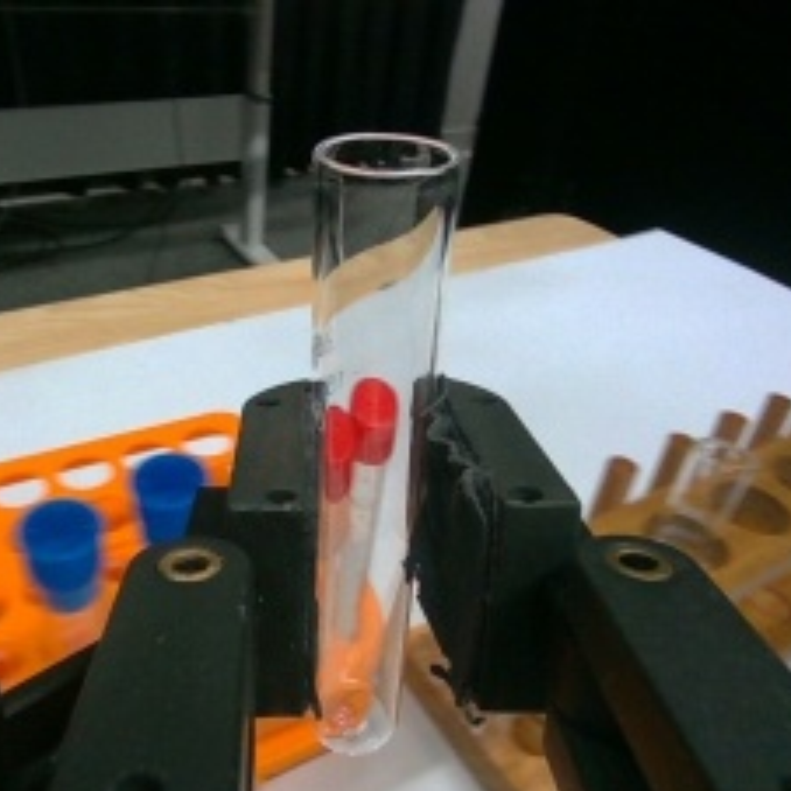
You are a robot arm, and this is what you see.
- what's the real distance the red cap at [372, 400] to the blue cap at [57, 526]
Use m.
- 0.091m
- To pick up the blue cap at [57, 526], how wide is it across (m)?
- 0.013m
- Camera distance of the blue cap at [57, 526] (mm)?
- 147mm
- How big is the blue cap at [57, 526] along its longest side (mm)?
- 22mm
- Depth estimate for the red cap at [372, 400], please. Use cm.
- 7.8cm
